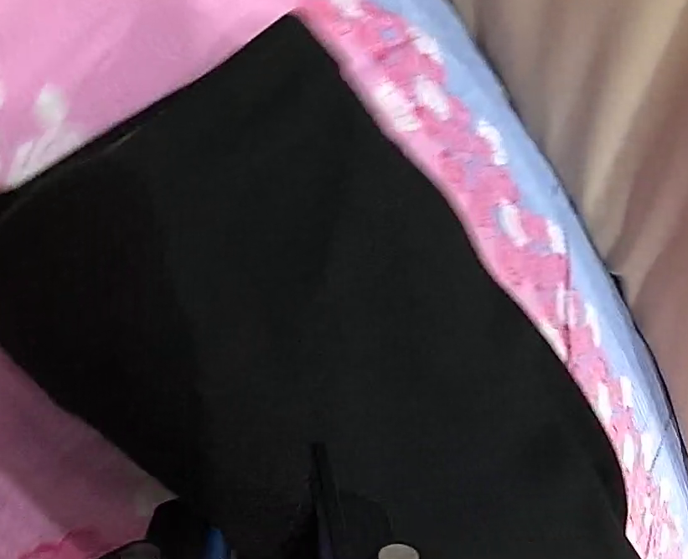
depth from camera for the point at (66, 328)
(in cm) No need to be exact. Answer in JSON.
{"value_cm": 12}

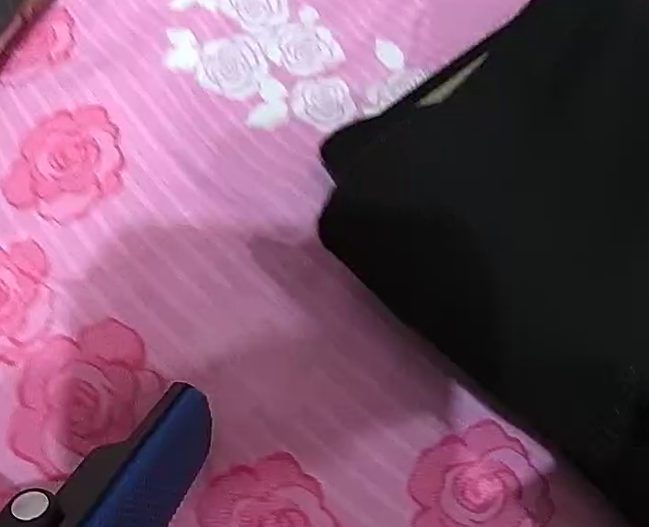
depth from camera for the point at (348, 174)
(in cm) No need to be exact. Answer in JSON.
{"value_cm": 13}

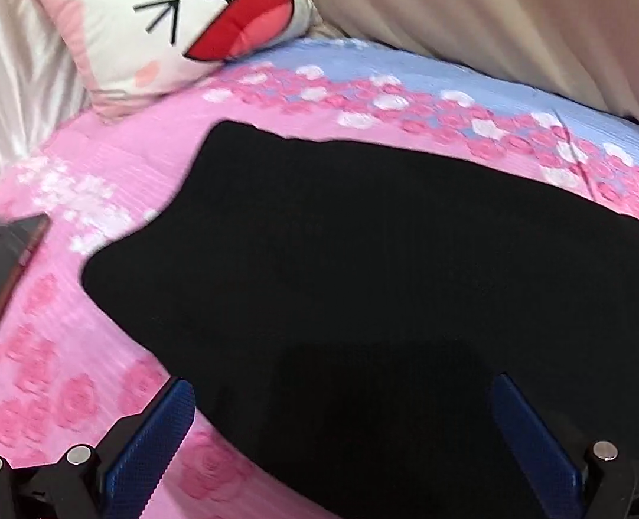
depth from camera for the point at (629, 99)
(in cm) No need to be exact. Answer in JSON.
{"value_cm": 29}

